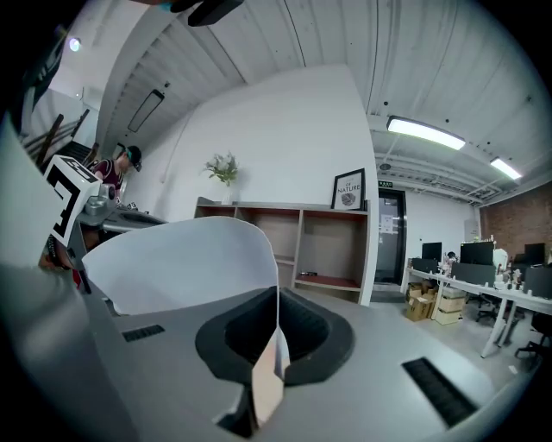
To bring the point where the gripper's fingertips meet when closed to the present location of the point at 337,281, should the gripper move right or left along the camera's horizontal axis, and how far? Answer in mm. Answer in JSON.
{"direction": "right", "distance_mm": 246}

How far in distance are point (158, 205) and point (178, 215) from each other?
1.685 feet

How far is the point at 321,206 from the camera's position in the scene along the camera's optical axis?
24.24 inches

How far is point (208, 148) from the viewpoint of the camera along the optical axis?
0.973 meters

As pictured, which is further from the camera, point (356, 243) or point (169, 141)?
point (169, 141)

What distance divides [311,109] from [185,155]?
1247 mm

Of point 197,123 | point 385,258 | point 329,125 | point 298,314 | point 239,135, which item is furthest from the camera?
point 385,258

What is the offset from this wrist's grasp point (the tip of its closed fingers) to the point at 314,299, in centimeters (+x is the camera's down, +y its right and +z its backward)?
(0.0, 3.1, 2.5)

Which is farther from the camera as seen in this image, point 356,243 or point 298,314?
point 356,243

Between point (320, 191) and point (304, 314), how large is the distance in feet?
2.059

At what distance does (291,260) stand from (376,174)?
1.956 feet

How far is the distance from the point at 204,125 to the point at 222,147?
573 millimetres

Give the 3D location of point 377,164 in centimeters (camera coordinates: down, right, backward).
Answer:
(-112.0, 186.2, -200.9)

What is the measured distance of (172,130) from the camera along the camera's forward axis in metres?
1.427

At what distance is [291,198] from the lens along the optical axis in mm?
671

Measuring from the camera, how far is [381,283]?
8.775 ft

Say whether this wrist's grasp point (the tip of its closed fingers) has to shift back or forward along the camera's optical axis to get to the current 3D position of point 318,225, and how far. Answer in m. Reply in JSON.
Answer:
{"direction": "forward", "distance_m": 0.498}

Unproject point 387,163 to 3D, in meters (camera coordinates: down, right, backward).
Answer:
(-1.126, 2.041, -1.908)

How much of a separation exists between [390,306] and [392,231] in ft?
6.101

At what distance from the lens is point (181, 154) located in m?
1.133

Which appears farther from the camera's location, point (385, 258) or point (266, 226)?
point (385, 258)

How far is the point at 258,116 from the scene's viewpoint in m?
0.850

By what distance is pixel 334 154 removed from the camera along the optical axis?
0.629 meters

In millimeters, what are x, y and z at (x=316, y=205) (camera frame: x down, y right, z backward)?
(-90, 182, -625)

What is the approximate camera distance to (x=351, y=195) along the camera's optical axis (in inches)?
20.06

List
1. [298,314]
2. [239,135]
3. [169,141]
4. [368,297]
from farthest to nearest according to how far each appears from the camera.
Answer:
[169,141]
[239,135]
[368,297]
[298,314]

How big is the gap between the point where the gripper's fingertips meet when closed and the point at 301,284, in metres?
0.541
